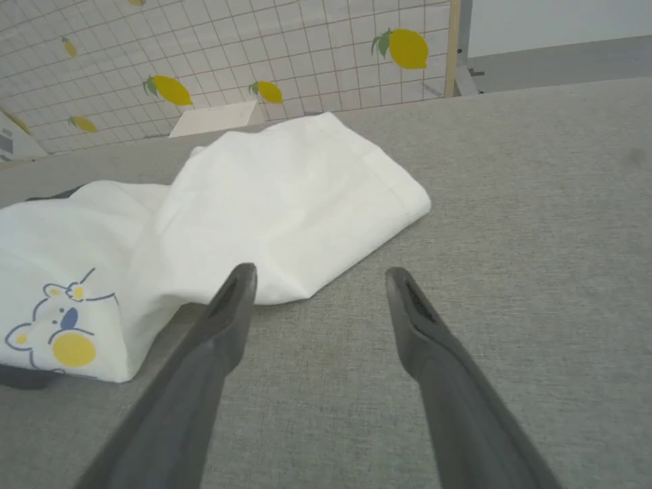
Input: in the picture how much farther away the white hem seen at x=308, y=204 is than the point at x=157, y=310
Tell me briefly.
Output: 0.037 metres, approximately.
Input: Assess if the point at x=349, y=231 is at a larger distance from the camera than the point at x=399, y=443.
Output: Yep
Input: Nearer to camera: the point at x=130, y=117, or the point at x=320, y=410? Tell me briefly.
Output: The point at x=320, y=410.
